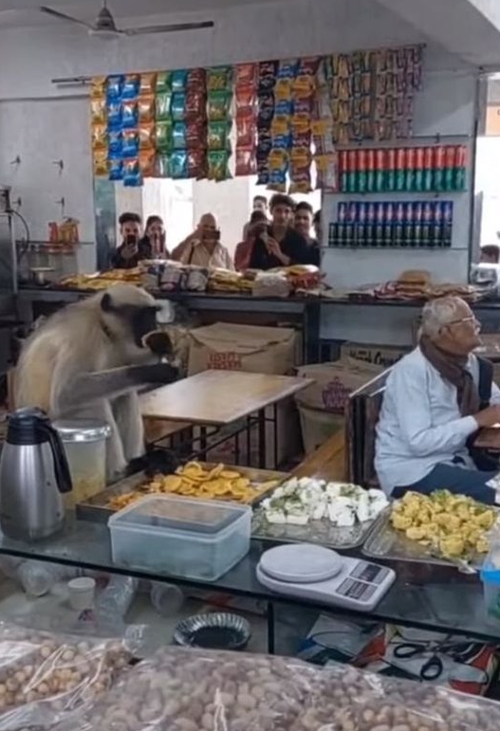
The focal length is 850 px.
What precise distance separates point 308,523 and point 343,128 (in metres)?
4.10

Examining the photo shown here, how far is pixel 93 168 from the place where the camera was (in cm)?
666

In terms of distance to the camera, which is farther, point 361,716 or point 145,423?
point 145,423

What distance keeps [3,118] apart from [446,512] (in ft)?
20.6

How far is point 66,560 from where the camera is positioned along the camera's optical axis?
1833 millimetres

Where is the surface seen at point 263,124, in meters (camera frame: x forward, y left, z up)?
(5.79, -0.09, 1.63)

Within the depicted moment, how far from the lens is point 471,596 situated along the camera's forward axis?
5.30ft

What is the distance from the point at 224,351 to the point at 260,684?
15.7ft

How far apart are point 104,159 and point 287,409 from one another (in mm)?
2331

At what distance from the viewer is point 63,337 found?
322 centimetres

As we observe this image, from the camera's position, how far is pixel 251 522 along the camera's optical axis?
1.95 meters

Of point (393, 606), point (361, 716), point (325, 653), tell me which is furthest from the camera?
point (325, 653)

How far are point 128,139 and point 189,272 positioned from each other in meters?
1.05

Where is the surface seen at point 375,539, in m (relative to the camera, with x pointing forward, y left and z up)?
(1.85, -0.27, -0.38)

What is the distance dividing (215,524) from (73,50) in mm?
5850

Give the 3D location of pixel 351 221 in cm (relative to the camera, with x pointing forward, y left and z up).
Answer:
(594, -71, 100)

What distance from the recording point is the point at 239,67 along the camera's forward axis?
586cm

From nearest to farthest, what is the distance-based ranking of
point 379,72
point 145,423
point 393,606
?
point 393,606
point 145,423
point 379,72

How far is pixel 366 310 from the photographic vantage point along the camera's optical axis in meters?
6.13

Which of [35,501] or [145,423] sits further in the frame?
[145,423]

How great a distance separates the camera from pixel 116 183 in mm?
6931

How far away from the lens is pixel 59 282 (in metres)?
6.72

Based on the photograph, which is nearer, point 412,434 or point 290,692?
point 290,692
